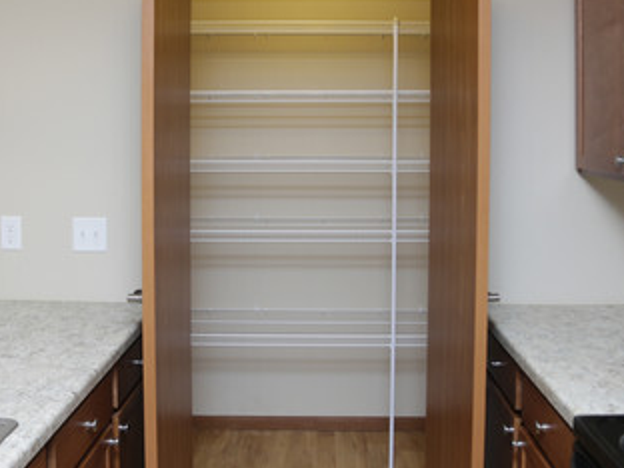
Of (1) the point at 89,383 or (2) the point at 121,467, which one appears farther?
(2) the point at 121,467

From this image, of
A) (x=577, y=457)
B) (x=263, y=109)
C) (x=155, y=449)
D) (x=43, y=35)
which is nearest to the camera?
(x=577, y=457)

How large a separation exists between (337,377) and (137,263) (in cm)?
141

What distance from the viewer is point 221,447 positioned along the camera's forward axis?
3470mm

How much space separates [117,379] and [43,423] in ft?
1.94

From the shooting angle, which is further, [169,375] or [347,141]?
[347,141]

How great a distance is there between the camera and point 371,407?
3672 millimetres

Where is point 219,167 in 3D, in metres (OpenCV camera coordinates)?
(-0.42, -0.30, 3.53)

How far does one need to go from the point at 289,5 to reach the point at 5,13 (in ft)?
4.54

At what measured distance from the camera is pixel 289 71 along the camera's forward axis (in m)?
3.58

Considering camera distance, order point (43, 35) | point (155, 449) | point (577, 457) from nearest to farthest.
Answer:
point (577, 457) → point (155, 449) → point (43, 35)

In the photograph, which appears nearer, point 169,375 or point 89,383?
point 89,383

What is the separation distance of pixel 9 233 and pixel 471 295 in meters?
1.55

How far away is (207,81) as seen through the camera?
11.7 ft

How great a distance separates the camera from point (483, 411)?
2014 mm

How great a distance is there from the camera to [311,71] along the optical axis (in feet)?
11.7

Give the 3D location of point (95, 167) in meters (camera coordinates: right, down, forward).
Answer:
(-0.72, -0.22, 2.59)

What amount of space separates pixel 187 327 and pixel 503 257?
1.06 meters

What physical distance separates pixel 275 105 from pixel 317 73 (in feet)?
0.78

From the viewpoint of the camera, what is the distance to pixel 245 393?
3.69 meters

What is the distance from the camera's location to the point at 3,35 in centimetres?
259

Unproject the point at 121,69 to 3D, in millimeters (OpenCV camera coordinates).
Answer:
(-629, -541, 2576)

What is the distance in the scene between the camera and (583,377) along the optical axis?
1.78 meters
